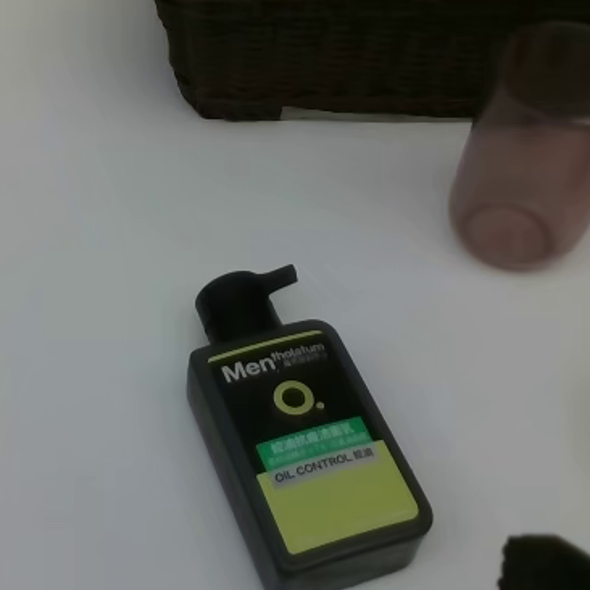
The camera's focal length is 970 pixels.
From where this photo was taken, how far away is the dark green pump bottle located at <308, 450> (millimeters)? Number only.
379
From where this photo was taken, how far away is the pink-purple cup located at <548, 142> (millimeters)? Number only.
404
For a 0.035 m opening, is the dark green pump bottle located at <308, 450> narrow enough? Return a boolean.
false
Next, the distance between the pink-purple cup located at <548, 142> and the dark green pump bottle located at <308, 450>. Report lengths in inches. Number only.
6.4
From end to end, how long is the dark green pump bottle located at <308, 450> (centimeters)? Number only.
14.2
